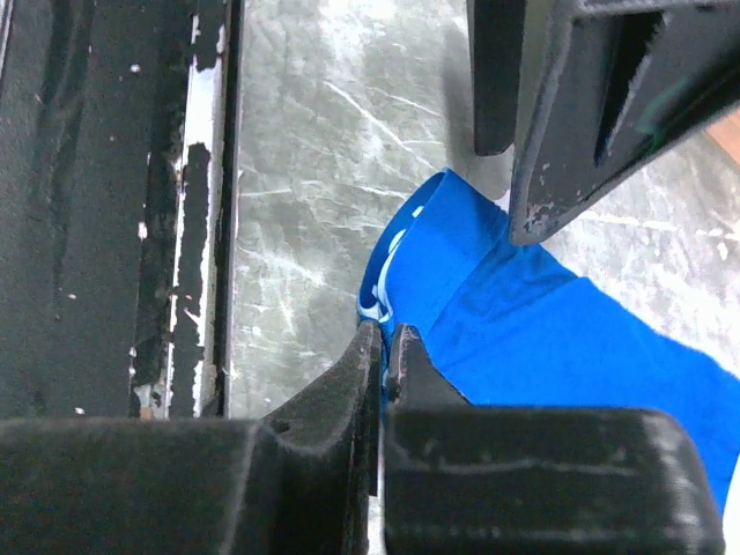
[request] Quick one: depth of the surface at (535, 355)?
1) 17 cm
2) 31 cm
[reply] 1
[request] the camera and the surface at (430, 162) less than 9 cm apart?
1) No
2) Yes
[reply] 1
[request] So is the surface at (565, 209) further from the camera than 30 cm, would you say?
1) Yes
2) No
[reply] 2
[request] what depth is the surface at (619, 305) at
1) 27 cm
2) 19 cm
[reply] 2
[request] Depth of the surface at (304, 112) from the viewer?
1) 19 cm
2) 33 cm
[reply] 1
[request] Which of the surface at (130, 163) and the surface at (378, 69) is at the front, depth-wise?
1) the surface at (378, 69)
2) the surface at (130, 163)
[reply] 2
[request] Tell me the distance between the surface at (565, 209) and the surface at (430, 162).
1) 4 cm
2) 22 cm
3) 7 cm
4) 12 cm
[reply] 3
